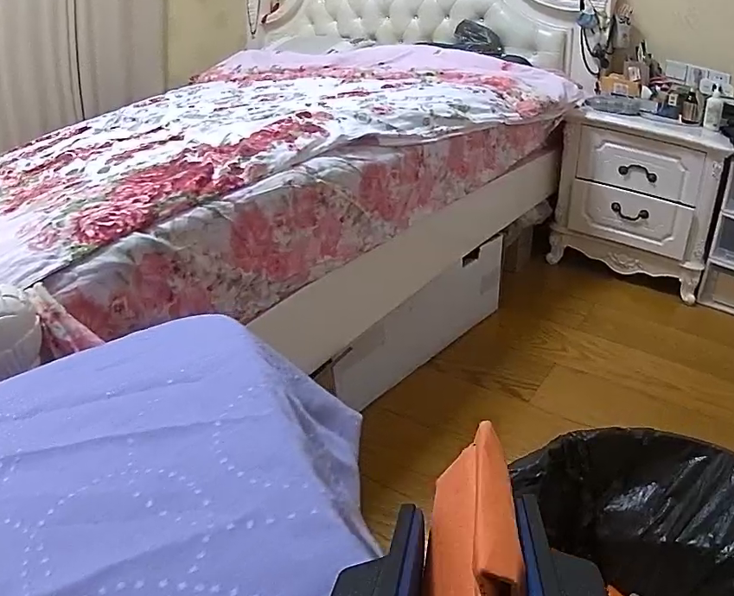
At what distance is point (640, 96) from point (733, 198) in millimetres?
494

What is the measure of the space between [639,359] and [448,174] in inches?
28.18

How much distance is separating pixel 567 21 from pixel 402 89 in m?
0.873

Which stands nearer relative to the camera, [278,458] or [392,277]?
[278,458]

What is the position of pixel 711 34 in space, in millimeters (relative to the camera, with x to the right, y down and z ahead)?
(1156, -1026, 1452)

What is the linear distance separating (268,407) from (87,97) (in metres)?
2.972

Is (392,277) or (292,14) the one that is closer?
(392,277)

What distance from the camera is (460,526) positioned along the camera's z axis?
9.5 cm

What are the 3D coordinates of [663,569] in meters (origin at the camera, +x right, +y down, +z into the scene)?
(0.198, 0.182, 0.284)

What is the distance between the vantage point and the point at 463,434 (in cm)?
109.7

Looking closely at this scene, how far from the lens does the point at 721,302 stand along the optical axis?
147.1cm

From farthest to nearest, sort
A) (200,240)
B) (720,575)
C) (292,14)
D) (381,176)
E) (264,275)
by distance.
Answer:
(292,14), (381,176), (264,275), (200,240), (720,575)

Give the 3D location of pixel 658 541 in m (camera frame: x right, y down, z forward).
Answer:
(0.196, 0.163, 0.293)

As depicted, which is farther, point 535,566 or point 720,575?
point 720,575

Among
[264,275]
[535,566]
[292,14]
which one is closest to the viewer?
[535,566]

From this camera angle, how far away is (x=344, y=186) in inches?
33.95

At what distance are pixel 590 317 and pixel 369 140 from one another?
2.998 feet

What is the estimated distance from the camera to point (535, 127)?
1.385 meters

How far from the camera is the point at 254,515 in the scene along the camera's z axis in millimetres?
203

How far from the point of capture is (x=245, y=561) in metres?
0.184

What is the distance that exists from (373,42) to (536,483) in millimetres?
2278

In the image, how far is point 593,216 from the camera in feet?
5.263

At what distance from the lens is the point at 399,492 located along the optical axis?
97.8cm
